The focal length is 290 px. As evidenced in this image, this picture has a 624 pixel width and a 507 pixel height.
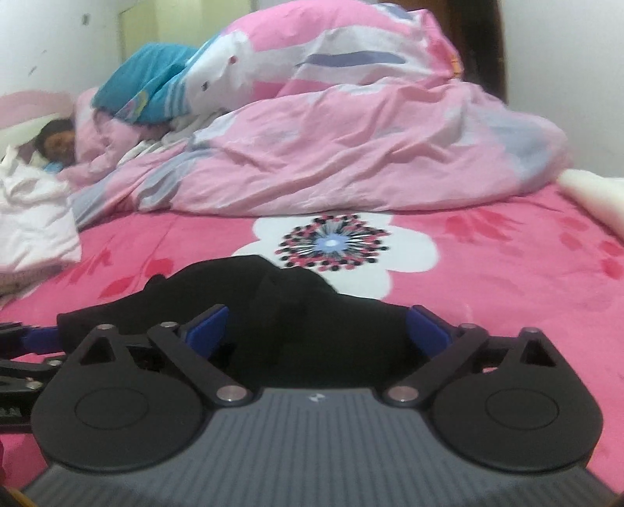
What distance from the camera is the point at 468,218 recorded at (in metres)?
0.372

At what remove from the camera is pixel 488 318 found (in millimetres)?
210

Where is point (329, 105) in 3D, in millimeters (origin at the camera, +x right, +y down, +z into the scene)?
(26, -245, 494)

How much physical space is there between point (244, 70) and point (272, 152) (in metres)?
0.292

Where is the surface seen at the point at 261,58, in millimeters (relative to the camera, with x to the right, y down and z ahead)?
(-134, -443, 609)

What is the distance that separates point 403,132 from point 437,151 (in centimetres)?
6.5

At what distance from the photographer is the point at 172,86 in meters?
0.629

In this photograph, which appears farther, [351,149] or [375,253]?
[351,149]

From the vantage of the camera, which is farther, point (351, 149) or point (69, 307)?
point (351, 149)

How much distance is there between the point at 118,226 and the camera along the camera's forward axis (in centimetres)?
49.6

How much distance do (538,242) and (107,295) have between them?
561mm

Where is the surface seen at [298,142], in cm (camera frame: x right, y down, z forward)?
(-3.0, -17.6, 50.9)

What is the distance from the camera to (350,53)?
58.8 cm

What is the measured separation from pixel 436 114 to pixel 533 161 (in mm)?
212

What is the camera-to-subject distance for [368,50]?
58.2 centimetres

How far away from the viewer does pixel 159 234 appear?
1.416 ft

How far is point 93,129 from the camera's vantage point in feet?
2.217

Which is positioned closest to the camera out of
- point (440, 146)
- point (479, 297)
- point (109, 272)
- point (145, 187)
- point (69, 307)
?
point (479, 297)

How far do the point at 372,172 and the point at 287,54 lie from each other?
426 mm

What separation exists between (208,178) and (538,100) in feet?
5.897

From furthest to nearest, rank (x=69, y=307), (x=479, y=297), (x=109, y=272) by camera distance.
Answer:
(x=109, y=272) > (x=69, y=307) > (x=479, y=297)

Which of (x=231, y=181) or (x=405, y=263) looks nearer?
(x=405, y=263)

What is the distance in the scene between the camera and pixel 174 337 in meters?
0.080
